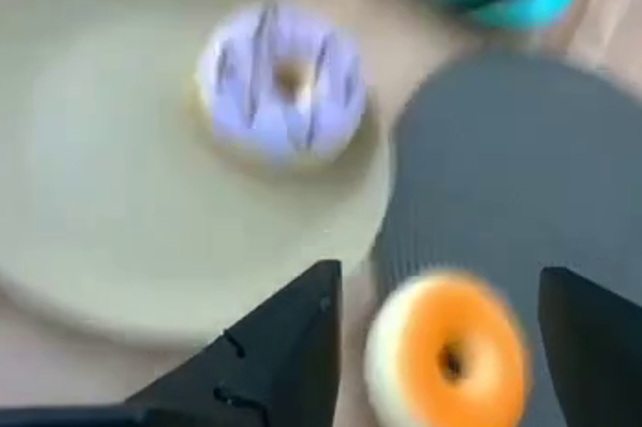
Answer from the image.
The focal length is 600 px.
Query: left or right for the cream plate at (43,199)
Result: My answer: left.
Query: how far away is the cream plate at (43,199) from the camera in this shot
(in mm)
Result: Looks like 242 mm.
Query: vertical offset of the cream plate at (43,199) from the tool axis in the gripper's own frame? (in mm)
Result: It's 32 mm down.
